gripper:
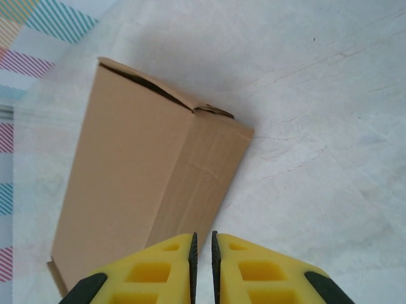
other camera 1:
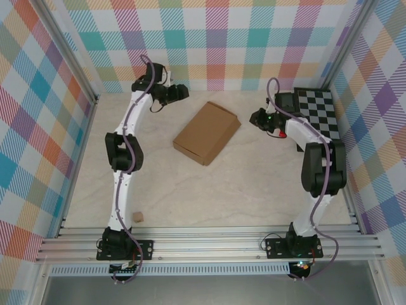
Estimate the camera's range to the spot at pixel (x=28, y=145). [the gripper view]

approximately 23.0 inches

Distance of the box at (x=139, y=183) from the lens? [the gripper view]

approximately 8.6 inches

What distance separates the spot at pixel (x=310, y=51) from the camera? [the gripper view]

approximately 7.1 inches

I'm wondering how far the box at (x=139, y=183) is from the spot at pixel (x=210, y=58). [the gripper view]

approximately 5.4 inches

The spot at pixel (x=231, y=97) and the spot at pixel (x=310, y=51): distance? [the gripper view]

approximately 2.8 inches

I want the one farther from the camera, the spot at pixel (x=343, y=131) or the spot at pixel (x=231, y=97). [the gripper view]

the spot at pixel (x=231, y=97)

